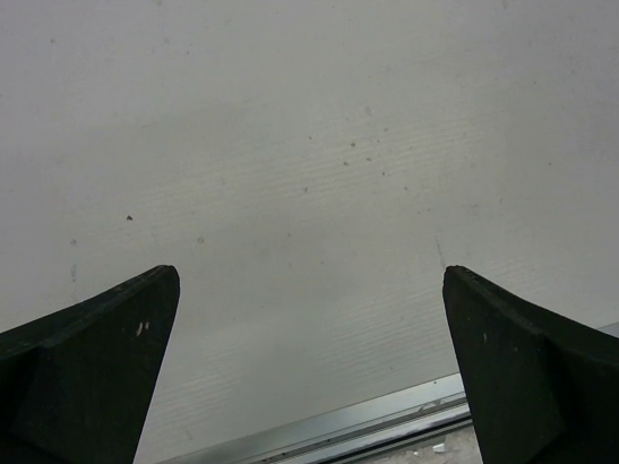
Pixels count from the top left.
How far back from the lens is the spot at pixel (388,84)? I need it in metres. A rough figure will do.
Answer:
0.34 m
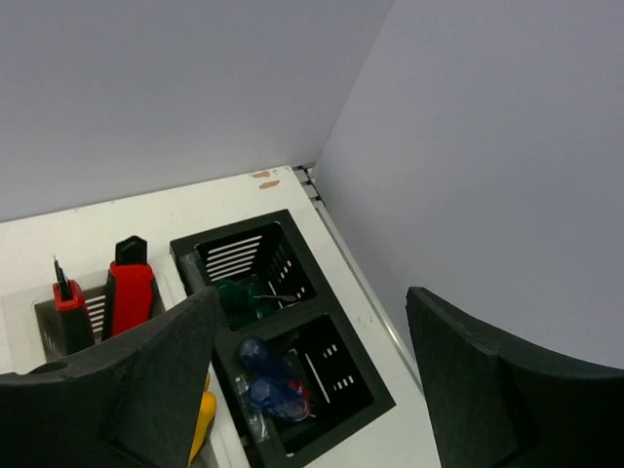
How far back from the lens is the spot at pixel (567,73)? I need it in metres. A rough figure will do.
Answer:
0.28 m
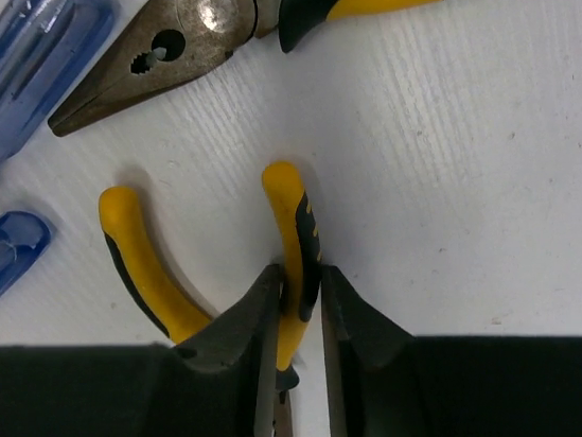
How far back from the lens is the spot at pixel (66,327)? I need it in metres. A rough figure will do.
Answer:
0.17 m
